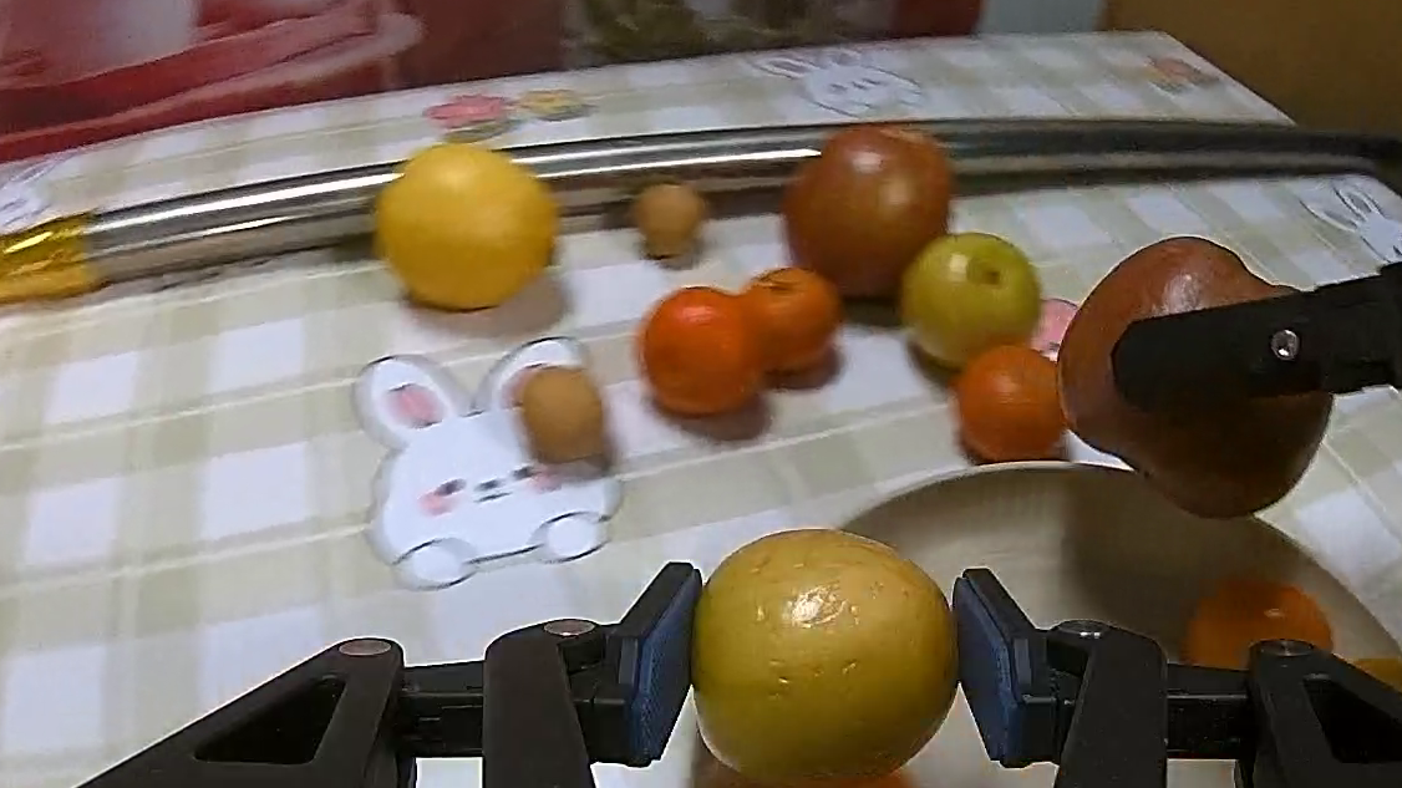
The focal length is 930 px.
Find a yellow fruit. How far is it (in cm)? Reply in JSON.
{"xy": [823, 639], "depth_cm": 12.5}
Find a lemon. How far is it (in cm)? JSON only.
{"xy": [463, 222], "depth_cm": 27.3}
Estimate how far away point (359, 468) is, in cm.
24.1
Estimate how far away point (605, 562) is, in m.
0.23
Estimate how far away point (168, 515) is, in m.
0.21
